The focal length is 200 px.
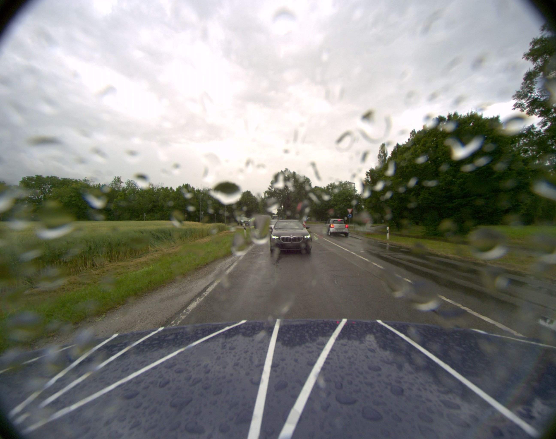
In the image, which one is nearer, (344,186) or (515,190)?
(515,190)

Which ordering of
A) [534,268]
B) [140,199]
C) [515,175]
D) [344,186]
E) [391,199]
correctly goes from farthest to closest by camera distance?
[344,186] > [140,199] > [391,199] > [515,175] > [534,268]

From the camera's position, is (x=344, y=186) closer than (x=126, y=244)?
No

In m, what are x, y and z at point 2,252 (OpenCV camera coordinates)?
(-7.70, 0.86, 5.44)

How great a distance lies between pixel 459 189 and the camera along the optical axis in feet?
45.1

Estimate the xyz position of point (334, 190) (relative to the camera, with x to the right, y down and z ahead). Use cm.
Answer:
(1904, -1068, 6743)

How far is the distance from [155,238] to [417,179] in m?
22.3

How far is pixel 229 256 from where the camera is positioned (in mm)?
8633

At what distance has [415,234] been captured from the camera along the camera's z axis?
2034 cm

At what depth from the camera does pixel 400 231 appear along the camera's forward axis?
23214 millimetres

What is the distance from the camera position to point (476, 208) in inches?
539

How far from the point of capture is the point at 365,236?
17482 mm

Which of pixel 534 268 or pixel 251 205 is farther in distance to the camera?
pixel 251 205

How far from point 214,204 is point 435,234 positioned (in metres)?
53.3

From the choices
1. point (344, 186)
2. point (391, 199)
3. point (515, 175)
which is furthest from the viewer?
point (344, 186)

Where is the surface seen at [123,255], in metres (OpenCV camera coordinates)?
(-6.56, 1.41, 8.23)

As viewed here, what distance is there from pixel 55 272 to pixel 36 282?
44 cm

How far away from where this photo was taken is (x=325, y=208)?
210 feet

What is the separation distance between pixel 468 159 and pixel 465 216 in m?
4.13

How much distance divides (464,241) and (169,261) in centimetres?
1913

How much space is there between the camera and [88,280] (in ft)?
19.0

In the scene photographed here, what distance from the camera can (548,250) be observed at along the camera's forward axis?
10086 mm

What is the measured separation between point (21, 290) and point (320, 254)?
30.3 ft
